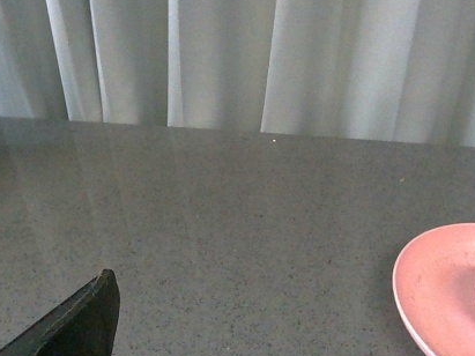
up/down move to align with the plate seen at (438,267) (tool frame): Down by 23 cm.
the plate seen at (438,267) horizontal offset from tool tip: Right by 17 cm.
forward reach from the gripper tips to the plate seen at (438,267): 29 cm.
